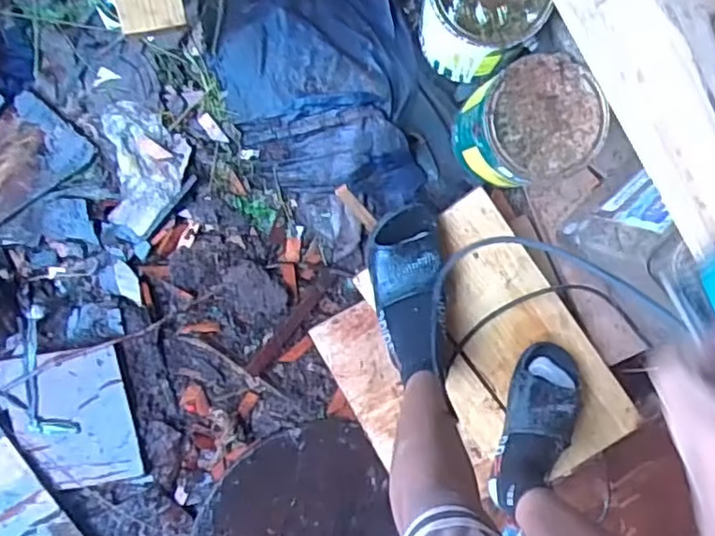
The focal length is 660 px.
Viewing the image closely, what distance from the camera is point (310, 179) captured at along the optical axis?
100.1 centimetres

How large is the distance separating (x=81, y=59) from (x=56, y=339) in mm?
423

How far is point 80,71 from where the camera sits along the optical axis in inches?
38.94

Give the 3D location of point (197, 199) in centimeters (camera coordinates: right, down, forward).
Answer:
(-24.3, -10.4, 102.3)

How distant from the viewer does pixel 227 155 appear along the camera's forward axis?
100.6cm

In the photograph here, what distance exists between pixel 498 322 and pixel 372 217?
0.264 metres

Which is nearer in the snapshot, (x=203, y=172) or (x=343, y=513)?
(x=203, y=172)

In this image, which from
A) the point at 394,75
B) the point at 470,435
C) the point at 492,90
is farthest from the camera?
the point at 470,435

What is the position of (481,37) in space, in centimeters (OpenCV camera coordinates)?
(15.5, -28.8, 82.5)

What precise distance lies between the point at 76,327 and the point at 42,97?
346 mm

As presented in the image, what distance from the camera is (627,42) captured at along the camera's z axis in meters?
0.342

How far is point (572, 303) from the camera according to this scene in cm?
106.7

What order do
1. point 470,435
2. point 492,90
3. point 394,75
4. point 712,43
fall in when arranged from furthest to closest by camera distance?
point 470,435 > point 394,75 > point 492,90 > point 712,43

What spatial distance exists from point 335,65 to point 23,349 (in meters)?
0.648

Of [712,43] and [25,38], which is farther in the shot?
[25,38]

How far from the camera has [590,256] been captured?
0.935m

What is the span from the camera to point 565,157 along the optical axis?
84.9cm

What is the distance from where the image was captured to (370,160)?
38.62 inches

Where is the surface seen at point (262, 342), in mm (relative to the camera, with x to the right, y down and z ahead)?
(-153, 121, 1078)

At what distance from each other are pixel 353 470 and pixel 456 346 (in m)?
0.280

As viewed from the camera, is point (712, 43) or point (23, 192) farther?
point (23, 192)

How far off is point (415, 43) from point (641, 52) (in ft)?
2.334

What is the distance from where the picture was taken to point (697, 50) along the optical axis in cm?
32.7
